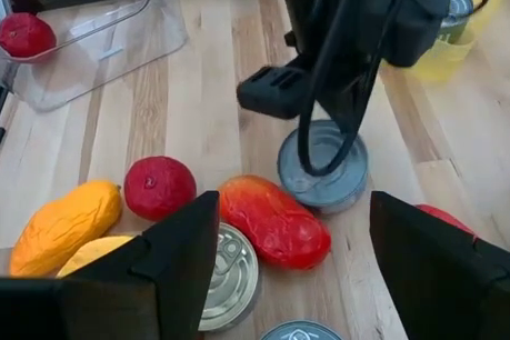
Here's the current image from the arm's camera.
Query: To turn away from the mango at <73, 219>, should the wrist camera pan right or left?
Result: right
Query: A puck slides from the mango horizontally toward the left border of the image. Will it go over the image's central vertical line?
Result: no
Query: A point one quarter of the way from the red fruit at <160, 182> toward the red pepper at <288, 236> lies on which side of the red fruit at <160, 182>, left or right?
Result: right
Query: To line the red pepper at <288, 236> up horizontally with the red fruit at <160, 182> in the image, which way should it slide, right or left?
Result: left
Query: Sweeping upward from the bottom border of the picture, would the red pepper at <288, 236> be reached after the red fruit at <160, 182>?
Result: no
